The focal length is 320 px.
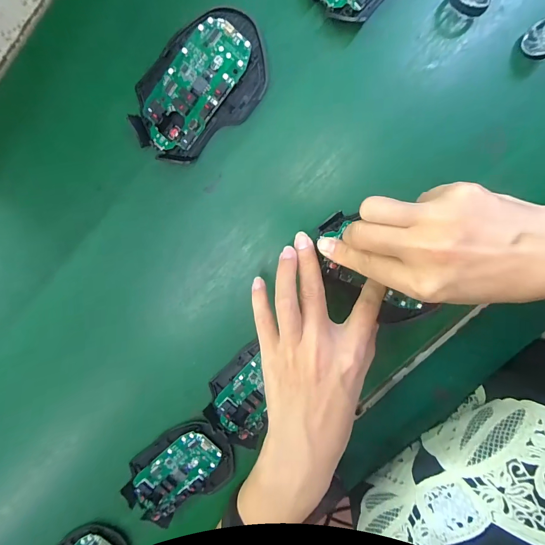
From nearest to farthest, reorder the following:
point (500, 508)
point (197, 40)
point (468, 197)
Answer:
point (468, 197) → point (500, 508) → point (197, 40)

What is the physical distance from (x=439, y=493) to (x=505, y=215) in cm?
18.3

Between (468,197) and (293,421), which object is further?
(293,421)

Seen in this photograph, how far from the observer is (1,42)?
24.9cm

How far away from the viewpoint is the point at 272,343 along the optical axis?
0.23 meters

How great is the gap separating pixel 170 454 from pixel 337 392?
0.20m

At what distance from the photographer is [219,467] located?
0.32 metres

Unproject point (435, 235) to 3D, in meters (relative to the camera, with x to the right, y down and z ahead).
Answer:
(0.085, -0.020, 0.169)

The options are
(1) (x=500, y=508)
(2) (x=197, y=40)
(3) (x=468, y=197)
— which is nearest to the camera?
(3) (x=468, y=197)

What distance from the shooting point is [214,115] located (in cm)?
24.7

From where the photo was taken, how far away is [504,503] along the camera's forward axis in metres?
0.19

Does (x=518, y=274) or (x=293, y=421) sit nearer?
(x=518, y=274)

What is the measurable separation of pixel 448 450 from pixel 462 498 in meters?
0.03

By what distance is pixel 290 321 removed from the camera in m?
0.22

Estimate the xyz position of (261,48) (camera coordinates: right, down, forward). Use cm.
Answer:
(-0.8, -16.5, 23.9)

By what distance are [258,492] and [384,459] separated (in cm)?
14.0

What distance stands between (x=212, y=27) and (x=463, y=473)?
350 mm

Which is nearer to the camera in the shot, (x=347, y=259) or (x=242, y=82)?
(x=347, y=259)

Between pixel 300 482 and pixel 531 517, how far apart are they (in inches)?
5.14

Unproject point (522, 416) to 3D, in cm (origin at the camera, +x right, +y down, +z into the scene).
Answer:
(15.8, 9.1, 20.5)

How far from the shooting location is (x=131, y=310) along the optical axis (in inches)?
38.21

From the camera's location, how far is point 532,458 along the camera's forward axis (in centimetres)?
18.9

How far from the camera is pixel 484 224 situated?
16.5cm
